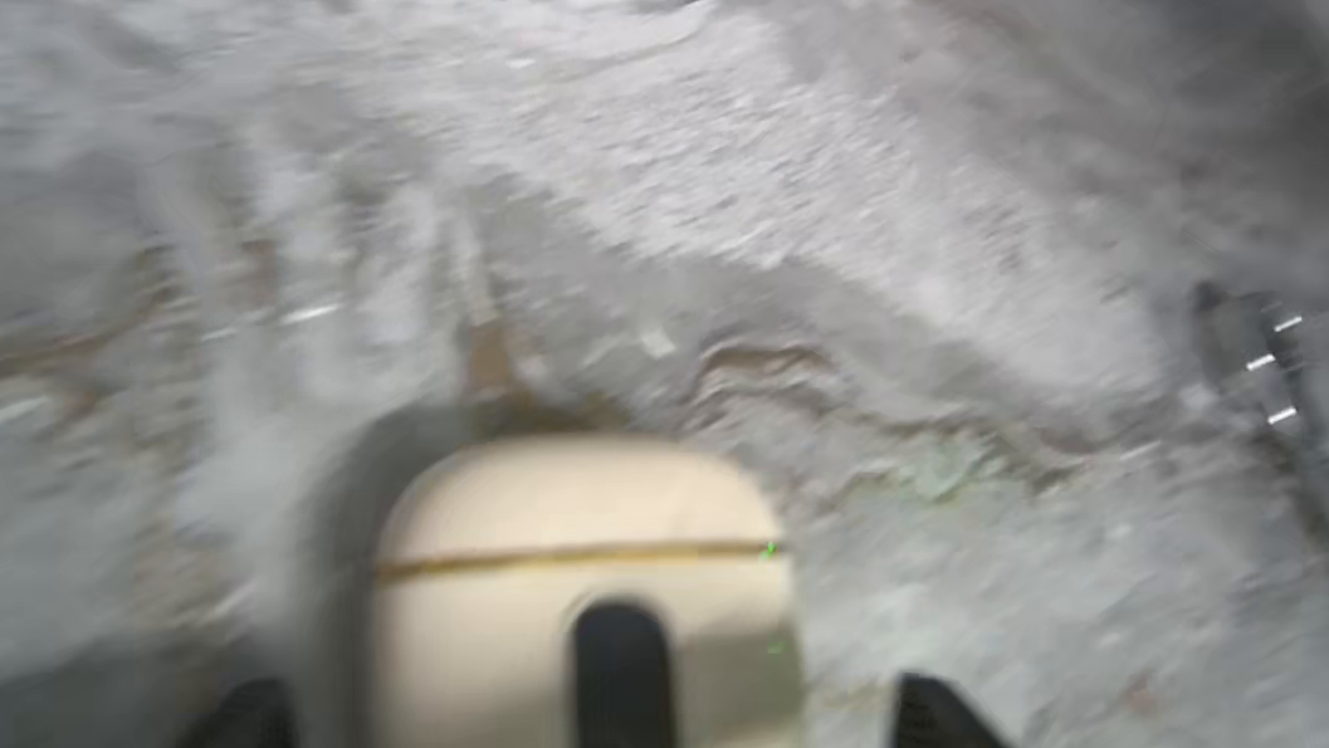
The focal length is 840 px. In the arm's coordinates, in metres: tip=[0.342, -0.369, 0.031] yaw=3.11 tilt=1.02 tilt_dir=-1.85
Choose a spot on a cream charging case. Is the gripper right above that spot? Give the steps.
Cream charging case: at (581, 591)
Where the gripper would land: (590, 739)
Error right in the picture ≈ -0.004 m
Error up in the picture ≈ 0.014 m
Picture right, in the arm's axes = (cos(yaw), sin(yaw)) = (cos(3.11), sin(3.11)) = (-1.000, 0.032)
Picture up, in the arm's axes = (-sin(yaw), cos(yaw)) = (-0.032, -1.000)
Move = error right × picture right + error up × picture up = -0.004 × (-1.000, 0.032) + 0.014 × (-0.032, -1.000) = (0.004, -0.014) m
New position = tip + move = (0.342, -0.369) + (0.004, -0.014) = (0.346, -0.383) m
Length of the move = √(0.004² + (-0.014)²) = 0.015 m
Lined up (within 0.02 m)? 0.015 < 0.02, so yes
